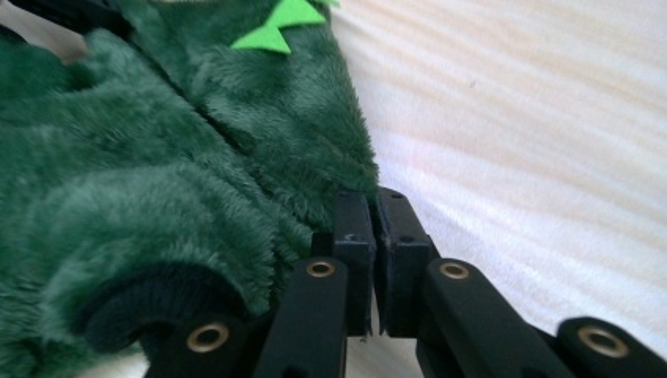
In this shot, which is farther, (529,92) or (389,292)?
(529,92)

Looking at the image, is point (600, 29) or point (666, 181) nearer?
point (666, 181)

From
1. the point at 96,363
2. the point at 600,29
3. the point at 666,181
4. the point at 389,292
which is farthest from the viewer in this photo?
the point at 600,29

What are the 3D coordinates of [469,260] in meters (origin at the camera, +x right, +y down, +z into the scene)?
(0.046, 0.024, 0.115)

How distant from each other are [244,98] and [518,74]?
0.110 meters

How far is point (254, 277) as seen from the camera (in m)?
0.091

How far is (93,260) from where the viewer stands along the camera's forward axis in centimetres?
8.0

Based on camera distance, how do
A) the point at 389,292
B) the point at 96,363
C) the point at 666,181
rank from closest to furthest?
the point at 389,292
the point at 96,363
the point at 666,181

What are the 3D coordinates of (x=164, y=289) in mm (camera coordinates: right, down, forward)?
(-39, 23, 79)

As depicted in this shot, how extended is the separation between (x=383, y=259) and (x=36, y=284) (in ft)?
0.283

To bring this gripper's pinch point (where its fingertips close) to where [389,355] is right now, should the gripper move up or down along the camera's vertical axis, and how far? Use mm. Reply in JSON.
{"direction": "down", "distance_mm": 45}

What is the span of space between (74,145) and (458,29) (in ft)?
0.502

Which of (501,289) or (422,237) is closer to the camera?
(422,237)

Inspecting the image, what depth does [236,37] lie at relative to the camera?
124 mm

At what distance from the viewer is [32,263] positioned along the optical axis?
0.278 ft

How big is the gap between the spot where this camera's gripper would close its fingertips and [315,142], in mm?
26

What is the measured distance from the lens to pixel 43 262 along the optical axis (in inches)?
3.31

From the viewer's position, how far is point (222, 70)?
11.9cm

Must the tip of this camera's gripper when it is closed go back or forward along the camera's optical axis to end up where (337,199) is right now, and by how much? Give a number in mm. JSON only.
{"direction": "back", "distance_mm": 19}

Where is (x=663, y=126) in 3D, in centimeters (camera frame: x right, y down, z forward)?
(12.1, -2.3, 12.5)

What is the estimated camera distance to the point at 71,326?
0.253ft

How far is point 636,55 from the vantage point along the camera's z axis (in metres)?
0.137

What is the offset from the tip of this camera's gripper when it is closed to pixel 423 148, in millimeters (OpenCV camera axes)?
(26, -22, 20)

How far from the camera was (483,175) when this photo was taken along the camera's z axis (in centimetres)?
12.5

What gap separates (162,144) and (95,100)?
0.026 m

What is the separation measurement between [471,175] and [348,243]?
73mm

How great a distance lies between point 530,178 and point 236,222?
103mm
